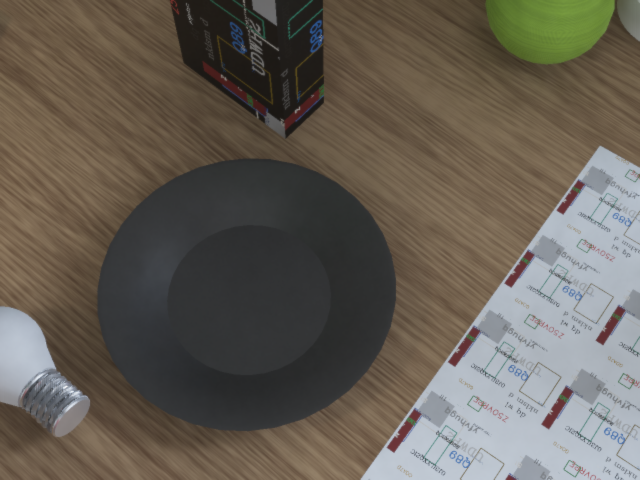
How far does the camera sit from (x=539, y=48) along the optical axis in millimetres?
577

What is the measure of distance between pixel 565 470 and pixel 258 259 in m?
0.203

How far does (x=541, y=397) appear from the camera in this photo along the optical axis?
1.685 ft

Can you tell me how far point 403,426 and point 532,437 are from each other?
6.8 cm

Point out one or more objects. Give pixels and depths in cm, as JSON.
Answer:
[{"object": "bulb", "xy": [36, 376], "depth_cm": 48.4}]

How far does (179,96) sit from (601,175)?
0.877 ft

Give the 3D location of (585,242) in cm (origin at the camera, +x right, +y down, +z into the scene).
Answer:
(15.5, 0.1, 55.6)

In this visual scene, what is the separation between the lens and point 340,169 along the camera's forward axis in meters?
0.581

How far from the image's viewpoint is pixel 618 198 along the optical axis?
57.0 cm

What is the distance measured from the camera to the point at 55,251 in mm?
557

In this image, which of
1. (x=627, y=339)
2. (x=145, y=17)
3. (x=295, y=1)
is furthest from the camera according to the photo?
(x=145, y=17)

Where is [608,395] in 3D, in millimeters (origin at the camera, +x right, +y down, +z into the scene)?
(156, 84, 514)

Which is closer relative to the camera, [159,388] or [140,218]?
[159,388]

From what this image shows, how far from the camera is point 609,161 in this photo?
1.908 feet

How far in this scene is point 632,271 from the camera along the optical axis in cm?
54.7

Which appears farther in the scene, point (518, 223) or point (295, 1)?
point (518, 223)

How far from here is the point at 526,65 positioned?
616 millimetres

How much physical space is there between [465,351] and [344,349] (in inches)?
2.69
